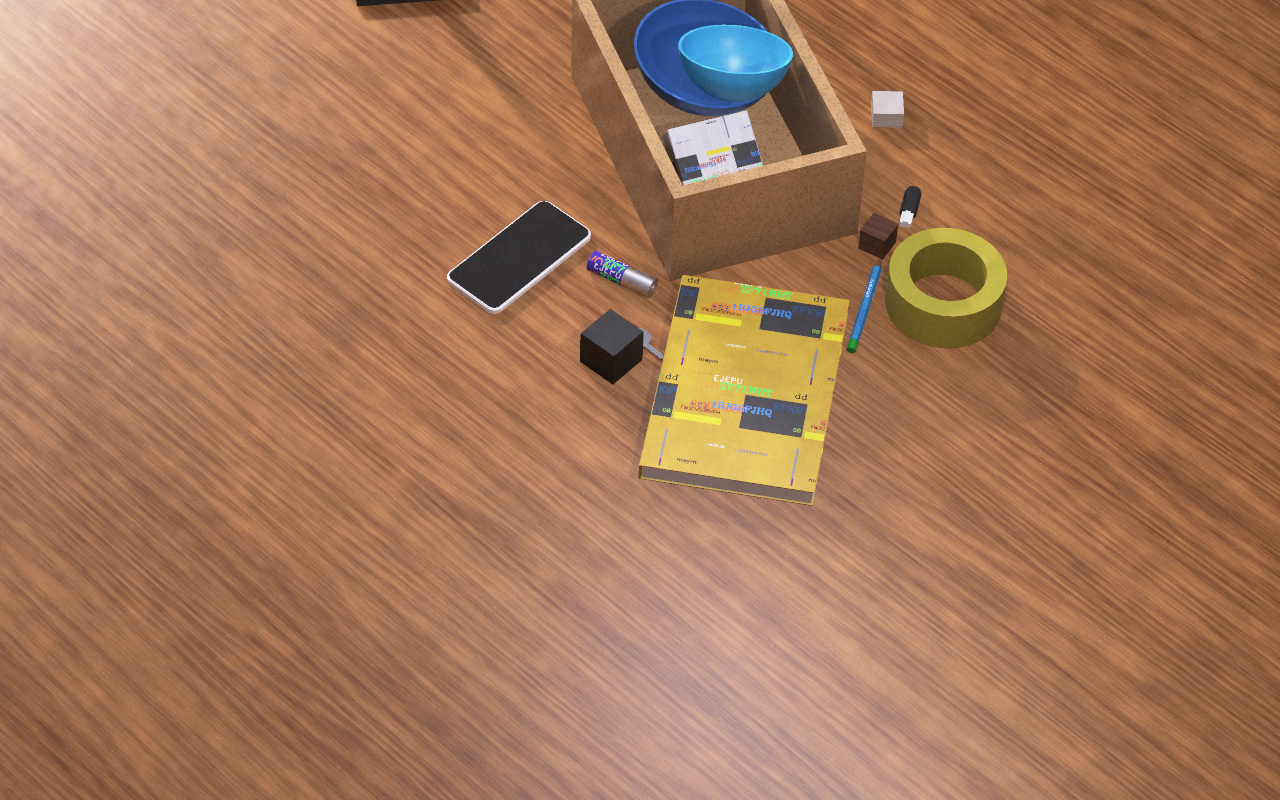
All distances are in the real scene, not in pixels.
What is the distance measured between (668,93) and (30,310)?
26.05 inches

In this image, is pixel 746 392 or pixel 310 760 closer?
pixel 310 760

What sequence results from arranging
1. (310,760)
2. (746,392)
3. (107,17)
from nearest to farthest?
(310,760) → (746,392) → (107,17)

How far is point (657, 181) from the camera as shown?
3.294m

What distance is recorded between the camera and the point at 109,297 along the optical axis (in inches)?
130.38

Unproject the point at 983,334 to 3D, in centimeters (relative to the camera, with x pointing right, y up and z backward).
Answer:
(33.5, 6.4, -330.1)

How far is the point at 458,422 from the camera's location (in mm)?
3224

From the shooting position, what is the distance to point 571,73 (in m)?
3.516

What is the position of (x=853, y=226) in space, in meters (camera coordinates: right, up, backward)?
(0.213, 0.173, -3.379)

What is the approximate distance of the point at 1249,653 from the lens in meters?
3.077

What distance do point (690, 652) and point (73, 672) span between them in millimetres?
554

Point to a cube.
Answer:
(611, 346)

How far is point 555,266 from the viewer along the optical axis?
10.980ft

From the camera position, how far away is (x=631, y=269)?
332.5 centimetres

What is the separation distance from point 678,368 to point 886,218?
0.284 meters

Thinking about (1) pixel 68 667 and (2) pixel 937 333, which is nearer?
(1) pixel 68 667

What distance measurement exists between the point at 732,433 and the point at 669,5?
1.626 ft

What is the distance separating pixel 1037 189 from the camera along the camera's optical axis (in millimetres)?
3435
